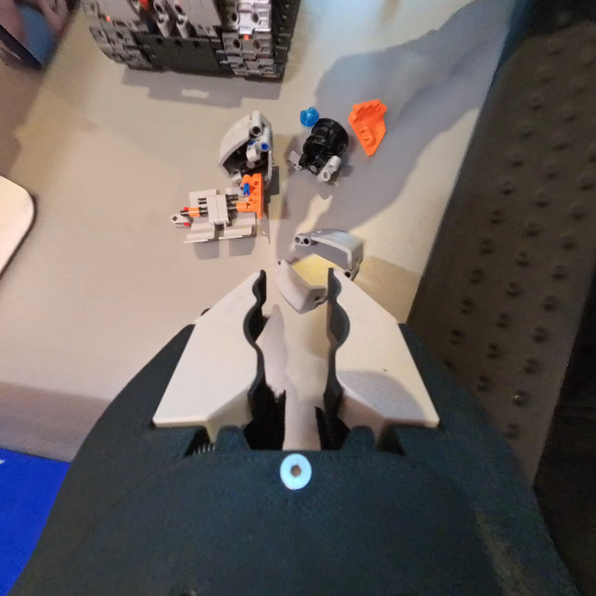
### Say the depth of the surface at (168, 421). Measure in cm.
6.2

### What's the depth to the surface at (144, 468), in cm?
5.3

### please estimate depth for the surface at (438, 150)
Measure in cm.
20.2

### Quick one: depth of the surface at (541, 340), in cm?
16.0

